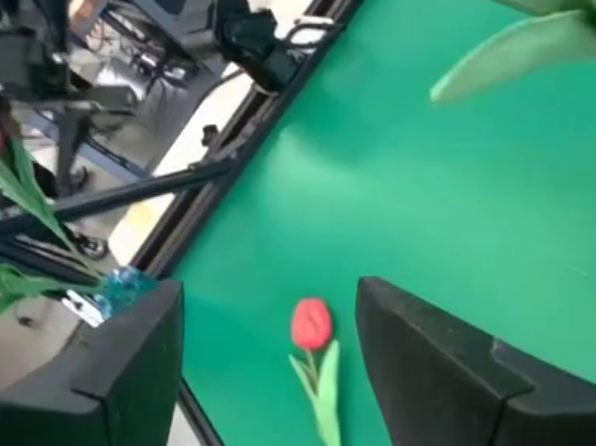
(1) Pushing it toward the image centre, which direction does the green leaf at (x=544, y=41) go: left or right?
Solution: left
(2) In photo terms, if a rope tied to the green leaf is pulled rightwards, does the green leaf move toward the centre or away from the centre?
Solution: away from the centre
